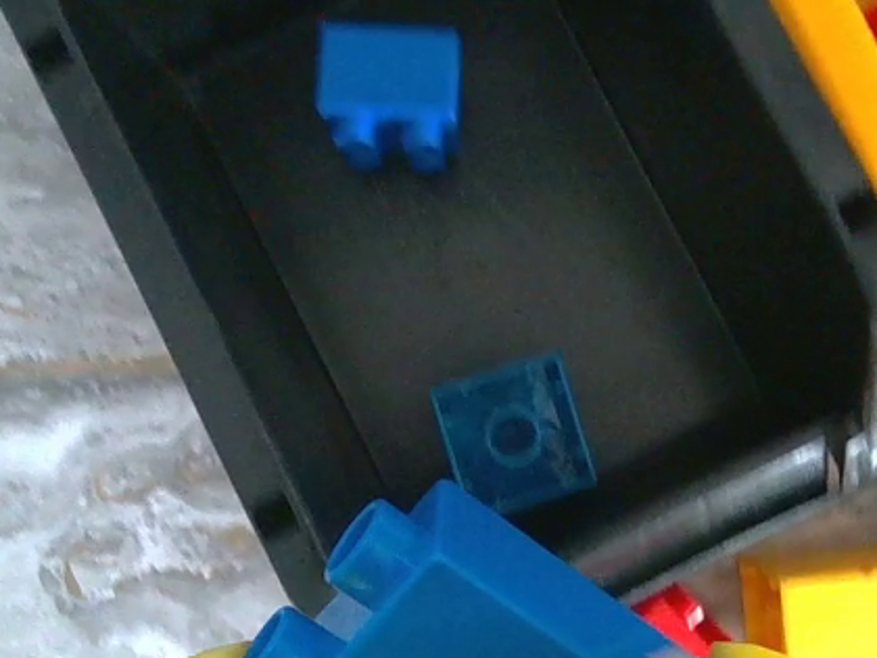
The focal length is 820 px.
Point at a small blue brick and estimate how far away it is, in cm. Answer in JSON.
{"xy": [512, 431], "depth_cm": 19.4}
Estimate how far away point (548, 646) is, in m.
0.077
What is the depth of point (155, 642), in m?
0.217
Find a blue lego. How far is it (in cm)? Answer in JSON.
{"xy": [387, 90], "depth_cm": 18.5}
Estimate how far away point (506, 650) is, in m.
0.077
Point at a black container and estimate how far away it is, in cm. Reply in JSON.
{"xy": [656, 212], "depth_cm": 21.5}
